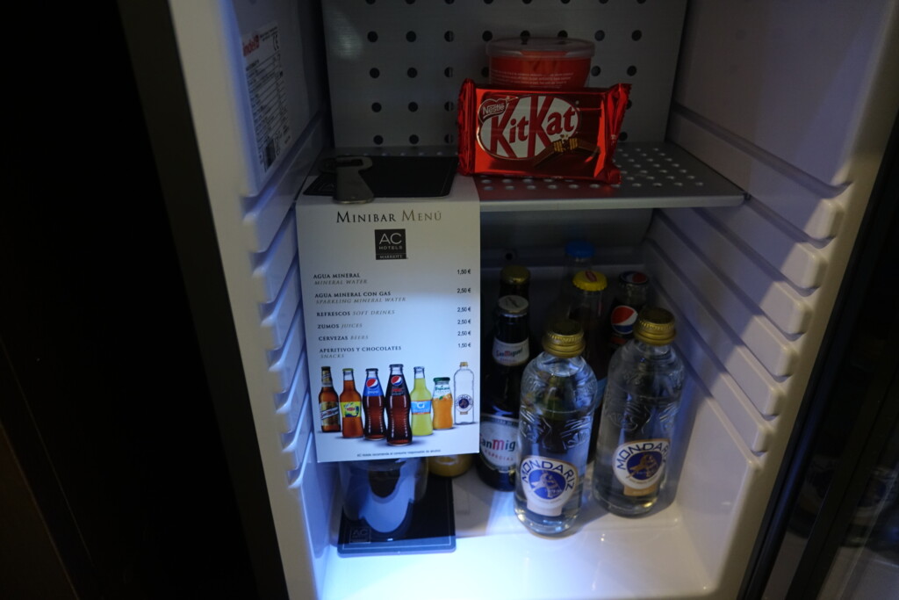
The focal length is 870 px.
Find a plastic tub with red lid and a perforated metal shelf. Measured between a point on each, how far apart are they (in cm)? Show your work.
Plastic tub with red lid: pixel (539, 63), depth ≈ 67.7 cm
Perforated metal shelf: pixel (637, 182), depth ≈ 69.9 cm
Offset in the image plane ≈ 12.1 cm
Depth offset = 69.9 - 67.7 = 2.2 cm
Straight-line distance = √(offset in the image plane² + depth offset²) = √(12.1² + 2.2²) = 12.3 cm
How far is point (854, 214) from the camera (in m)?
0.58
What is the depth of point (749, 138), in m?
0.67
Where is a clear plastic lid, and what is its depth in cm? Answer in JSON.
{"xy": [540, 47], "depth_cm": 69.2}
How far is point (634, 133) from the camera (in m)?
0.81
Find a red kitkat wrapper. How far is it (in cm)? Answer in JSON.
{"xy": [541, 132], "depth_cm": 68.1}
